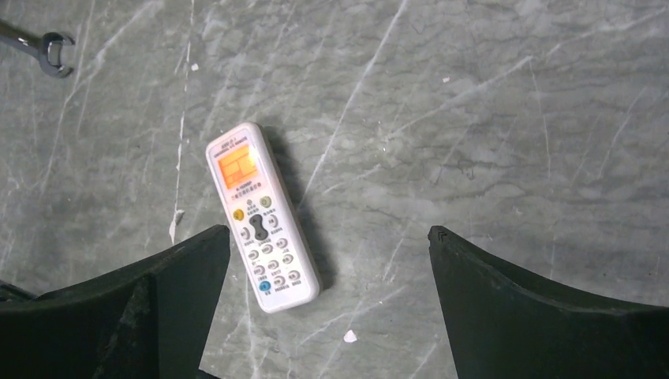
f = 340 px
point (70, 255) further from lens than point (466, 225)
(yes/no) Yes
point (654, 135) further from lens than point (39, 198)
(yes/no) No
point (327, 204) further from lens than point (495, 101)
(yes/no) Yes
Could you tell me how far apart point (654, 135) and point (70, 255) really are? Use cm. Approximately 49.1 cm
How far is point (556, 361) from where the picture was taken? Use cm. Approximately 6.1 cm
